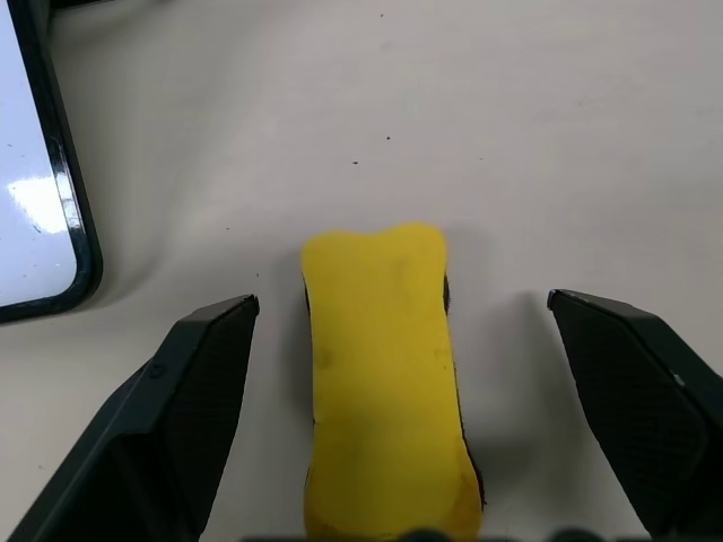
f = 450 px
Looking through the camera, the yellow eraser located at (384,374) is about 0.089 m away.
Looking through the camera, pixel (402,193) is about 0.126 m away.
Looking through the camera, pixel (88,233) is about 0.112 m away.
